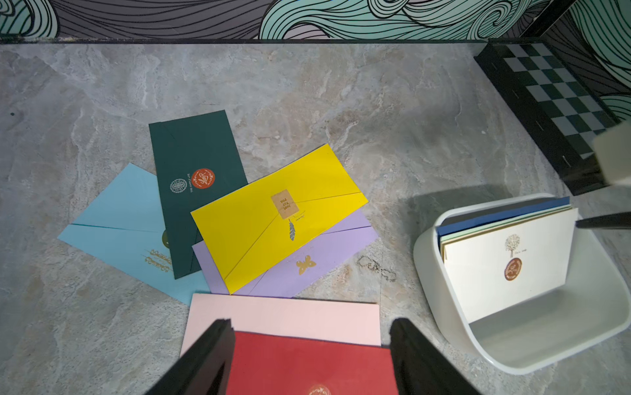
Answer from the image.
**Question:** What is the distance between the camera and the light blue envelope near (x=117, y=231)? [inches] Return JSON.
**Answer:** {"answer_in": 10.7}

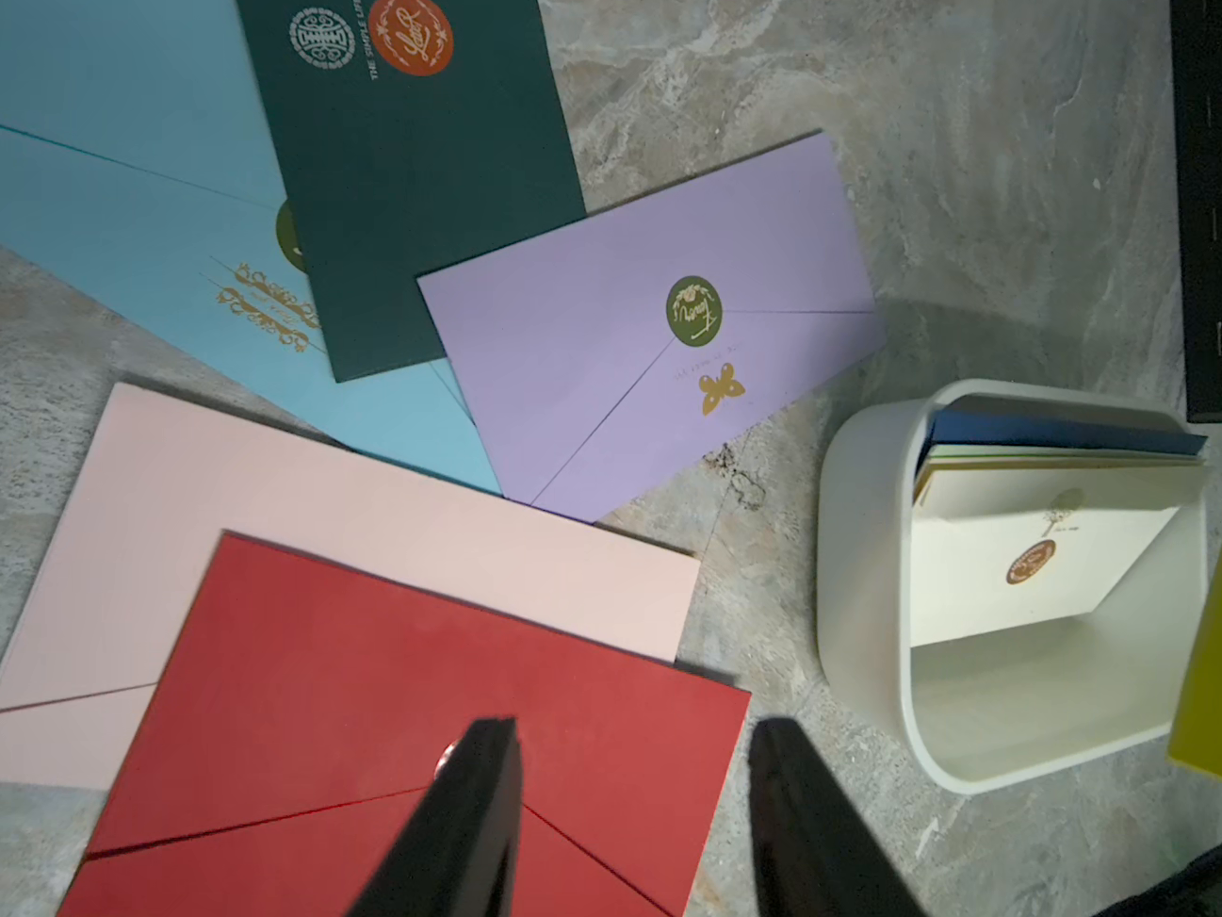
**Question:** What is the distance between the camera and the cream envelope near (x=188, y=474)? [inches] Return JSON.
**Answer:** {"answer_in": 8.1}

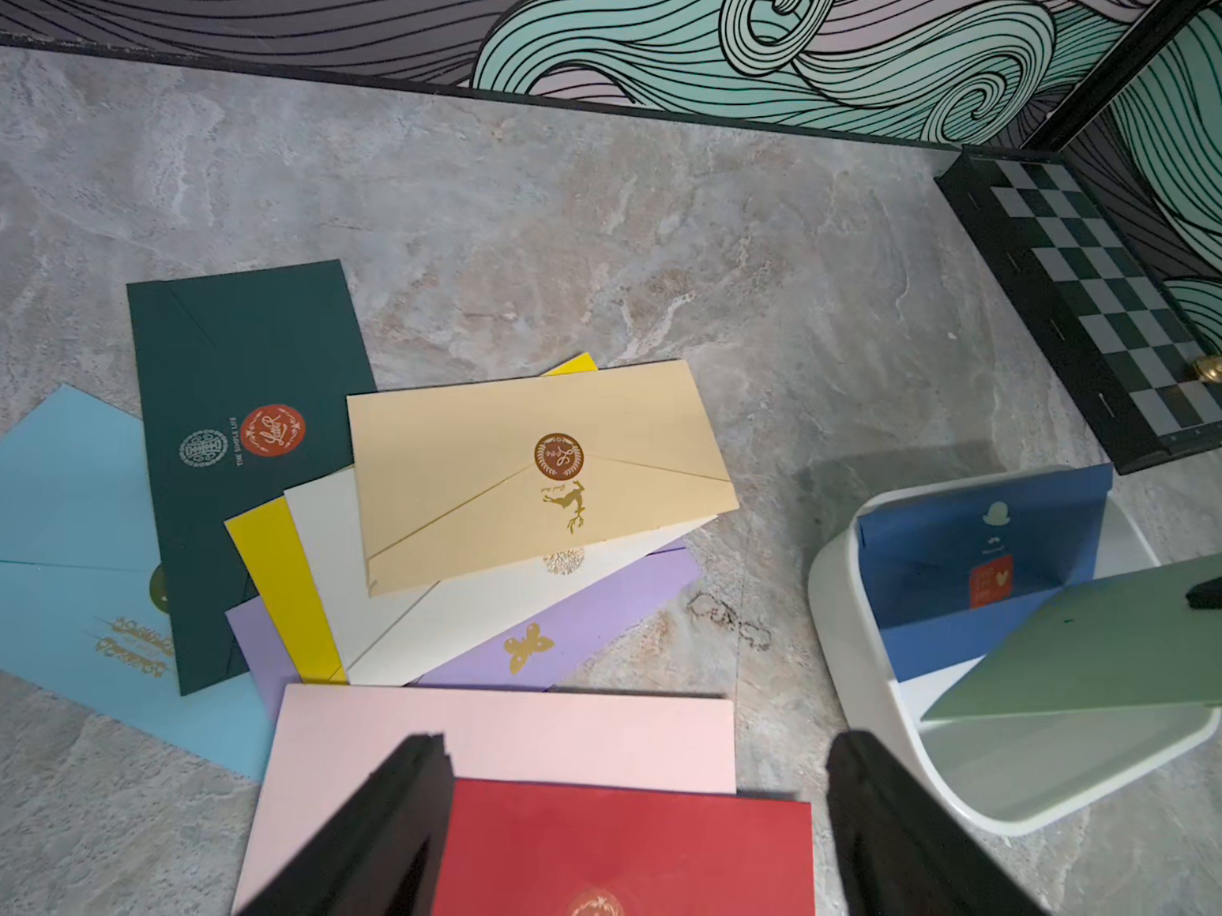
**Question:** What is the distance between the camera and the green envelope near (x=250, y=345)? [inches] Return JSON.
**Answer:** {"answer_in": 12.1}

